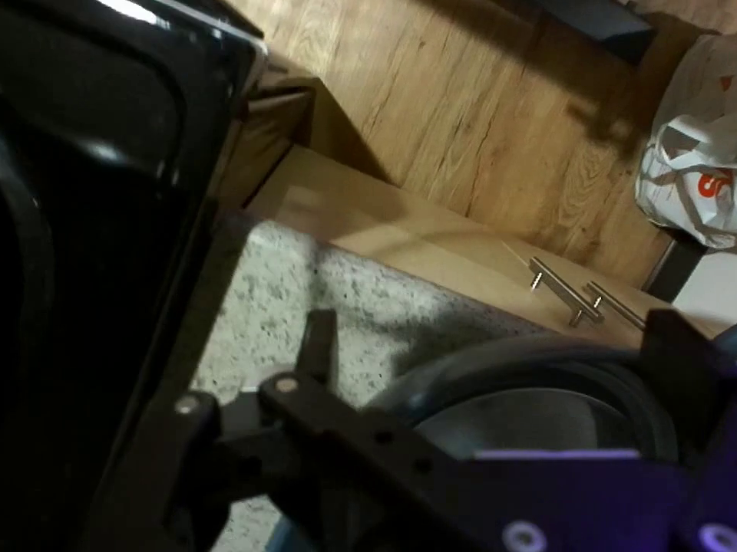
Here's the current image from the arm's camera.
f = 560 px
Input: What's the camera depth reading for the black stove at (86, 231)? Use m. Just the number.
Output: 0.284
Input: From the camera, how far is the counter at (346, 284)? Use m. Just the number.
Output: 0.358
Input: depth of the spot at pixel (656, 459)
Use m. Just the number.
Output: 0.318
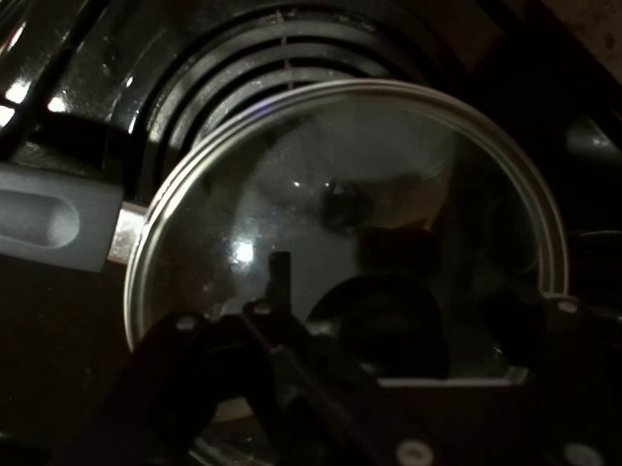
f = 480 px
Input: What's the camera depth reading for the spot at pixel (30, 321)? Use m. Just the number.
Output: 0.284
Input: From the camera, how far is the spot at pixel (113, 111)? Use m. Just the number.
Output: 0.259
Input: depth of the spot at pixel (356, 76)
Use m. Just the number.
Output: 0.269
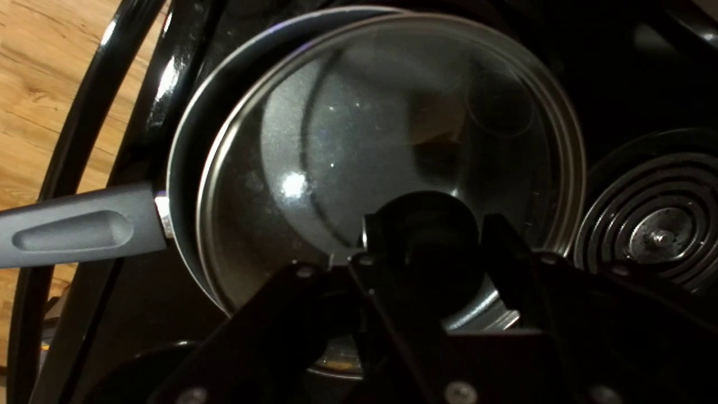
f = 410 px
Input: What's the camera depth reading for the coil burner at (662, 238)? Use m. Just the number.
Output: 0.344
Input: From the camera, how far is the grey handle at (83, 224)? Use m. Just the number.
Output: 0.208
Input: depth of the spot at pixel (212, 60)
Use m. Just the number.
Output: 0.264
